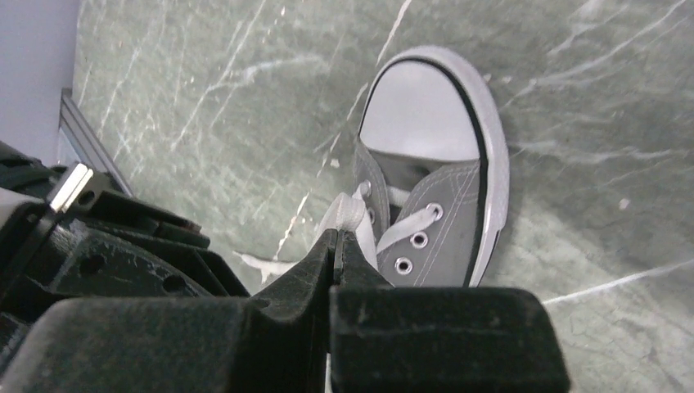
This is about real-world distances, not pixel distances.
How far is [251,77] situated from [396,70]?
17.4 centimetres

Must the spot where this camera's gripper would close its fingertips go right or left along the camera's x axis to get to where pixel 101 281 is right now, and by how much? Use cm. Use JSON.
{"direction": "left", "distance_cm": 8.2}

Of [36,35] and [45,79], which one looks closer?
[36,35]

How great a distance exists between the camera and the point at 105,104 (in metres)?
0.51

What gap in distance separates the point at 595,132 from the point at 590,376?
12.8cm

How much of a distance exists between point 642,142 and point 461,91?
3.36 inches

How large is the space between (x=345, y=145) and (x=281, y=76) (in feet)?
0.28

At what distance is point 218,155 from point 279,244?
116 millimetres

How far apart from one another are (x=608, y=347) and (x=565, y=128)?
0.376 feet

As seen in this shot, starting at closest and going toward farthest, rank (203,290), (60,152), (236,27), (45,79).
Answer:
(203,290), (236,27), (45,79), (60,152)

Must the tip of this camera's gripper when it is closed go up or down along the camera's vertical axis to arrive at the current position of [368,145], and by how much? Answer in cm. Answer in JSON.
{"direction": "up", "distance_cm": 4.6}

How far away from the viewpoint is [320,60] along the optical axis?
0.26 m

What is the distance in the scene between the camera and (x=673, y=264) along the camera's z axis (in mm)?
161

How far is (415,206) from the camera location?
0.598ft

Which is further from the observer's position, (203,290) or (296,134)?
(296,134)

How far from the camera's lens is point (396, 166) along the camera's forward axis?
0.619ft

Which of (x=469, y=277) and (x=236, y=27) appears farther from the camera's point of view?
(x=236, y=27)

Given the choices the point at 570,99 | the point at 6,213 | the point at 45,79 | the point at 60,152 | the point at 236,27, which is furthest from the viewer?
the point at 60,152

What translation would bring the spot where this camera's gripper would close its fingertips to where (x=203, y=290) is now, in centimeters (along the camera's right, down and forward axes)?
(-6.0, 2.3, 0.5)

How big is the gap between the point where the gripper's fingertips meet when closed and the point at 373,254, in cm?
4.1

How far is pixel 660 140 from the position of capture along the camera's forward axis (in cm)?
15.7

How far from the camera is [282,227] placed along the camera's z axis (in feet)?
1.03

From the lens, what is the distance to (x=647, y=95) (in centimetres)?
15.8

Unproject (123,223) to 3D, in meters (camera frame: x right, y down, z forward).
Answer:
(-0.107, 0.013, 0.165)

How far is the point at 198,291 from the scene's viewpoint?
0.497 ft

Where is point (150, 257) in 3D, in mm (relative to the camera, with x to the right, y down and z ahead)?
(-78, 24, 136)

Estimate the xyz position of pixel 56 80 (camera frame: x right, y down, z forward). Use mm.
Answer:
(-482, -185, 569)
